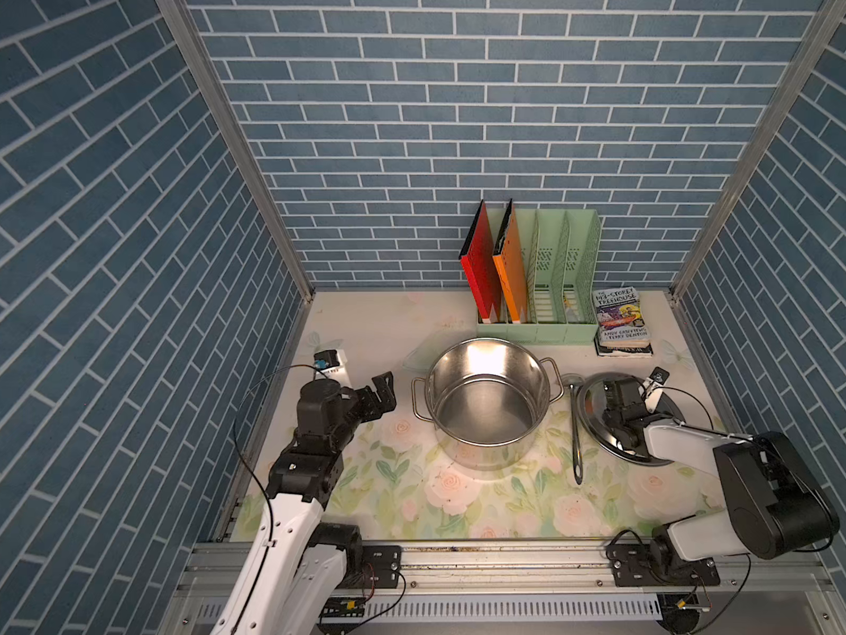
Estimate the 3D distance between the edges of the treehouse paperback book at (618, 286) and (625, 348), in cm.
20.7
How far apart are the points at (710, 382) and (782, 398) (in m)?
0.226
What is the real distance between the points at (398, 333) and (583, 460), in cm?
59.5
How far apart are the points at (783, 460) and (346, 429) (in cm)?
60.4
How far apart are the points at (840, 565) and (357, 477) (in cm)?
95.7
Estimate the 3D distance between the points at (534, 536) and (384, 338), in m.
0.628
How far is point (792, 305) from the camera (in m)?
0.822
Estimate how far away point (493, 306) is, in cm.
106.7
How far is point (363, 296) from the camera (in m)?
1.217
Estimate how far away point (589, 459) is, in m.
0.892
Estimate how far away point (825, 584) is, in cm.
75.0
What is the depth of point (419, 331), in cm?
112.9
